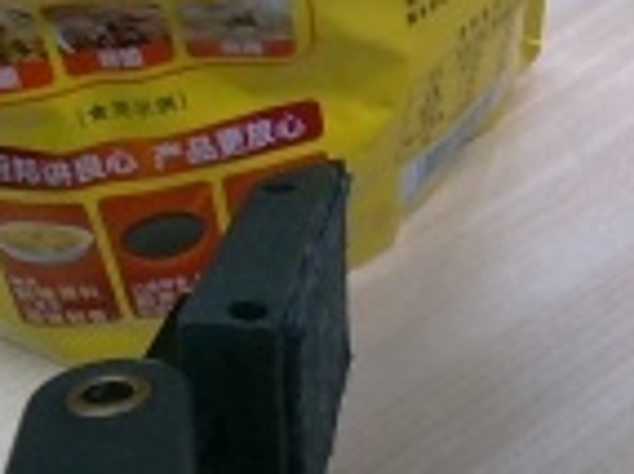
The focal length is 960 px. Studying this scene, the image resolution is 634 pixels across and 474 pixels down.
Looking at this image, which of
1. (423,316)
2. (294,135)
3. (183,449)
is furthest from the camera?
(423,316)

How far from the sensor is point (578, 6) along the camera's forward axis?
0.749 ft

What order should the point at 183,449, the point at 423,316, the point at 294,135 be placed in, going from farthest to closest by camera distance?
the point at 423,316, the point at 294,135, the point at 183,449

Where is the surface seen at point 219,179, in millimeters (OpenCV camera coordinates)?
(-14, -9, 148)

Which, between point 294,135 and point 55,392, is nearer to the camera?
point 55,392

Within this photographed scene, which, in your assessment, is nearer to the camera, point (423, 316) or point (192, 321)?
point (192, 321)

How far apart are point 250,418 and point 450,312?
0.334 feet

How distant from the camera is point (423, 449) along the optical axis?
0.531 feet

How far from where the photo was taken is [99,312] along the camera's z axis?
0.163 metres

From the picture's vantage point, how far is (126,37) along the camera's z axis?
0.133m

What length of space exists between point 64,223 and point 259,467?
0.077 metres

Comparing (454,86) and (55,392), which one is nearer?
(55,392)

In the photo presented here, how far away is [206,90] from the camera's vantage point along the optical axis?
140 mm

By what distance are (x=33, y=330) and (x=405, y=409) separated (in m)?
0.064

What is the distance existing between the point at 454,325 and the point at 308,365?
0.312ft

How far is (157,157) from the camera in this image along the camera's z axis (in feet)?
0.471

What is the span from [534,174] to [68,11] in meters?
0.105

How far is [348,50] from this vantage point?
0.451 feet

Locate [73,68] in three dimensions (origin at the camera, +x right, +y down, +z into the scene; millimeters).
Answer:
(-32, -22, 134)

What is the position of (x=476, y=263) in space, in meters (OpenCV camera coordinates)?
(0.031, 0.005, 0.184)

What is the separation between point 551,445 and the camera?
0.160m

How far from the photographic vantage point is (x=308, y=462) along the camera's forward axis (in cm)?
8.5

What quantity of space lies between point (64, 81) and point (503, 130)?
0.102 meters
